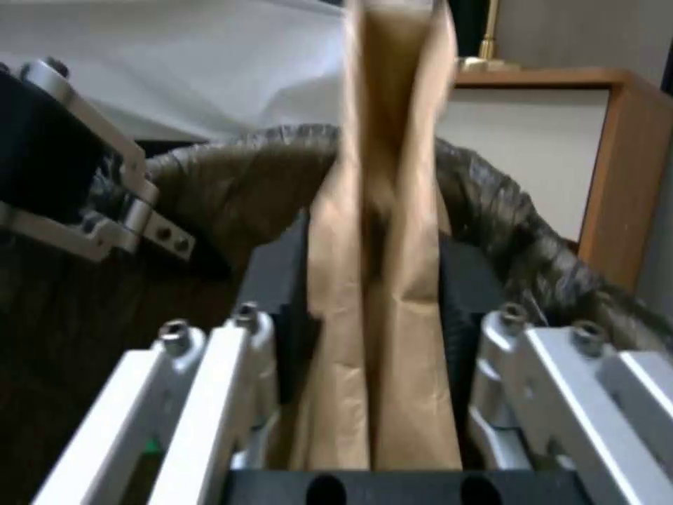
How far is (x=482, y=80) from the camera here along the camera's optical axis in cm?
50.2

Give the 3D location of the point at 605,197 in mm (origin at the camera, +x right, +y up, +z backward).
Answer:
(331, 51, -420)

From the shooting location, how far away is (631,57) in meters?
0.615

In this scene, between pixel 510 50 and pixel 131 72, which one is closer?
pixel 131 72

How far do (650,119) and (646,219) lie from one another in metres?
0.170

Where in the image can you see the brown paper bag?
(383,232)

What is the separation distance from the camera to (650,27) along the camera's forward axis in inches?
23.31

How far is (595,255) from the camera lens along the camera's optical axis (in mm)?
446

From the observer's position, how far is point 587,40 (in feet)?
2.182

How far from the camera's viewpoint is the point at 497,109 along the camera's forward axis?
496mm

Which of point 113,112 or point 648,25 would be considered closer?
point 113,112

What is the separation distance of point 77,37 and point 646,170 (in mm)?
803

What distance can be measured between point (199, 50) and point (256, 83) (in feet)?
0.291

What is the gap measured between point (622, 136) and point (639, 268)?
331 millimetres

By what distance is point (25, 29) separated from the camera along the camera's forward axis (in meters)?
0.379

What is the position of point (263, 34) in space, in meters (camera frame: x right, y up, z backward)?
(-0.121, 0.263, -0.546)

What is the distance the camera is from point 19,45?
37.9 cm

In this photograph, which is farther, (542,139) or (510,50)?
(510,50)
